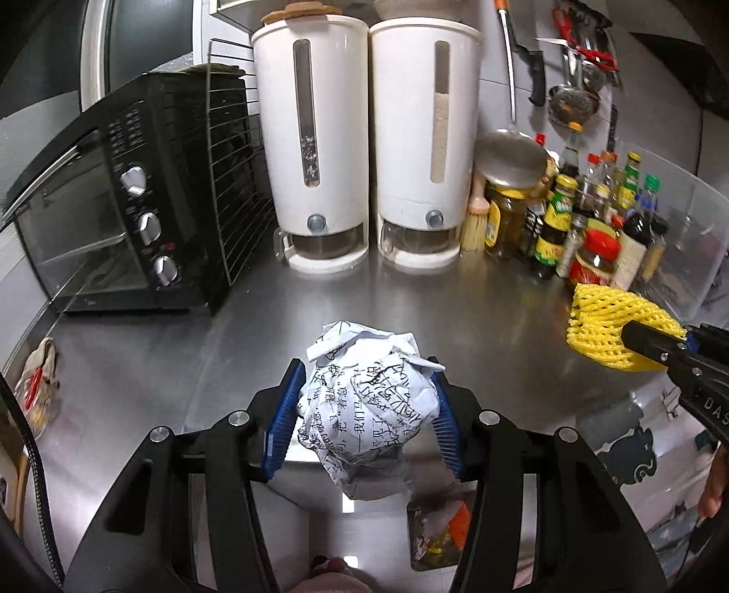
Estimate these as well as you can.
Query: The surface at 581,346 — depth?
Result: approximately 136 mm
Query: The surface at 314,338 nearer to the lens than the surface at 562,159? (Y/N)
Result: Y
Query: Now determine: the surface at 346,368 or the surface at 346,275, which is farther from the camera?
Result: the surface at 346,275
Query: What's the distance to the surface at 294,249 from the camera position?
Result: approximately 474 mm
Query: How far does the surface at 487,115 lie from the point of view of this shot?
Result: approximately 443 mm
